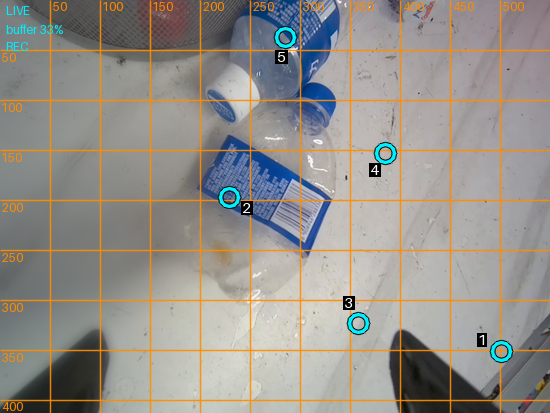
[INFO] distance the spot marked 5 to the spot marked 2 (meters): 0.097
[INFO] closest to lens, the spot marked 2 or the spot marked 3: spot marked 2
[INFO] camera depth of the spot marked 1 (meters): 0.286
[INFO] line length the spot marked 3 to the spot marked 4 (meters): 0.137
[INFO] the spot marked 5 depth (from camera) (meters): 0.161
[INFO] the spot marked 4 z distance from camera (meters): 0.257
